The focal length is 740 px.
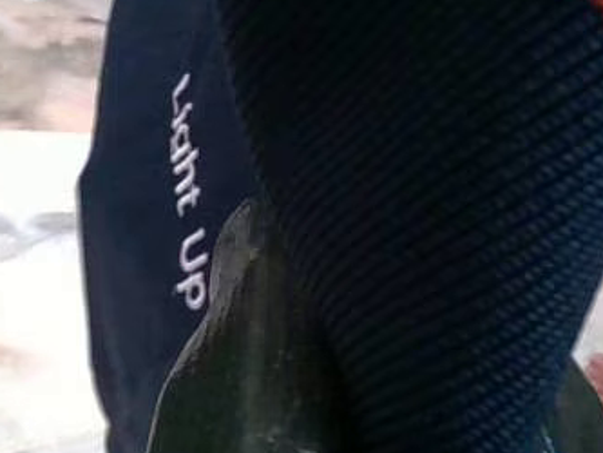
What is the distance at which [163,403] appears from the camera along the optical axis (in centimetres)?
6.4

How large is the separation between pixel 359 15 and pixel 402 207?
0.048ft

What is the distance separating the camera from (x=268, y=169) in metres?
0.062

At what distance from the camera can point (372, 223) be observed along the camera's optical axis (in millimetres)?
55

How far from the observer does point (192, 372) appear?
2.48 inches

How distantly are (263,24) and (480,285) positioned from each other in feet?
0.085

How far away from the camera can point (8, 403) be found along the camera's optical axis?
87.0cm

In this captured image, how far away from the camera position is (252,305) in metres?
0.064

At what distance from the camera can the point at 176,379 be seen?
6.5 centimetres

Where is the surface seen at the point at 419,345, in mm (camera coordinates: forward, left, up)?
(55, -9, -9)

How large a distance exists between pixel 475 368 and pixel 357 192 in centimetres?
1.6

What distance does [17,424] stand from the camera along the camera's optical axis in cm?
85.9

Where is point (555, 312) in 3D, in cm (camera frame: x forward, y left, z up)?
(5.5, -1.9, -0.6)

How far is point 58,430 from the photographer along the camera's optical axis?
2.822ft

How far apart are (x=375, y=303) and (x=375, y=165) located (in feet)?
0.034

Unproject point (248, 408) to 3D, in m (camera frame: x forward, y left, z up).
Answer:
(0.057, 0.004, -0.014)

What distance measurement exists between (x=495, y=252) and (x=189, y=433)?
0.027 metres
